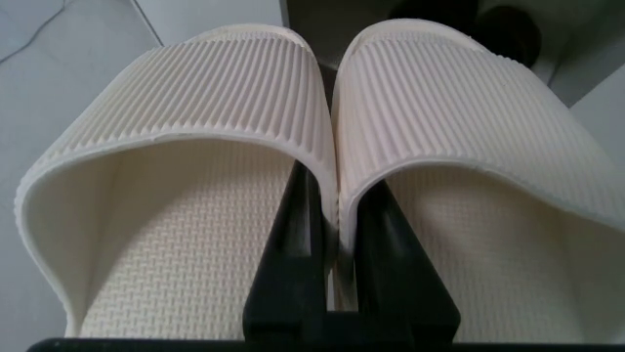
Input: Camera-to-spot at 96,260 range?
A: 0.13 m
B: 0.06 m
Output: A: 0.13 m
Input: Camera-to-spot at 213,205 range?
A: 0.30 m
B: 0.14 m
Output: B: 0.14 m
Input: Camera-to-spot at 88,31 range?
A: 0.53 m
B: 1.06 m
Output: B: 1.06 m
